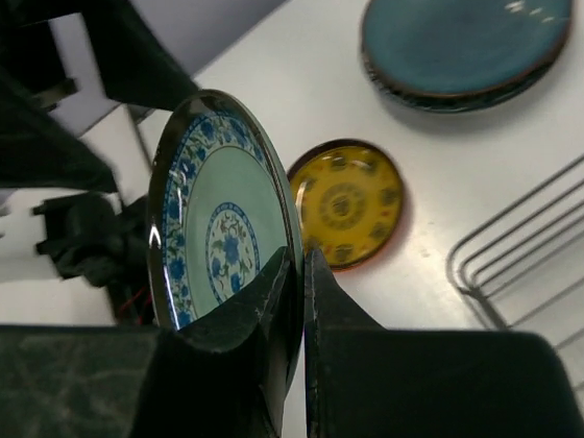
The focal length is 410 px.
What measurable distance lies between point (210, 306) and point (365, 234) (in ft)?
0.804

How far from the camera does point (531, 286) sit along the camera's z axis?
350 mm

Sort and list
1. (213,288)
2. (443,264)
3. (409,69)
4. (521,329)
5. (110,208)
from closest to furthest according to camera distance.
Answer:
(213,288) → (521,329) → (443,264) → (409,69) → (110,208)

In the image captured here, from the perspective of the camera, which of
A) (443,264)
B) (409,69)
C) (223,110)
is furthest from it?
(409,69)

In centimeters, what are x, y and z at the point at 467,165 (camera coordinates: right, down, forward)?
(18.0, -5.5, 40.8)

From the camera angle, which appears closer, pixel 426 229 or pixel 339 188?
pixel 426 229

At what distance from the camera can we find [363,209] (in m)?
0.434

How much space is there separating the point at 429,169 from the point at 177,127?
0.976 ft

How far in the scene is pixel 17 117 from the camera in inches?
6.76

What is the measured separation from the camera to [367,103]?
485 mm

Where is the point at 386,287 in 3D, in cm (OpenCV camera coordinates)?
(9.5, 6.8, 40.8)

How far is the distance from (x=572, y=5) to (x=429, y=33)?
0.446 ft

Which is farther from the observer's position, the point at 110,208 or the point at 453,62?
the point at 110,208

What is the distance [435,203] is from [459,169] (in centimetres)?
4.4

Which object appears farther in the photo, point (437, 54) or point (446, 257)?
point (437, 54)

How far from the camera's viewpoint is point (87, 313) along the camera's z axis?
0.573 meters

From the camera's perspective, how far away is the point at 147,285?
52.7 cm

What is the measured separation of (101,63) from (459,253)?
333mm

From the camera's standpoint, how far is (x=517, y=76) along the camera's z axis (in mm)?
364

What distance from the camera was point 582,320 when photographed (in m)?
0.325

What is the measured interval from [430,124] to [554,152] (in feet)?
0.413

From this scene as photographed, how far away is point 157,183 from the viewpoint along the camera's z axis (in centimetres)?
22.8

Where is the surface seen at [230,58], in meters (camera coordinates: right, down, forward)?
(-0.092, -0.243, 0.617)
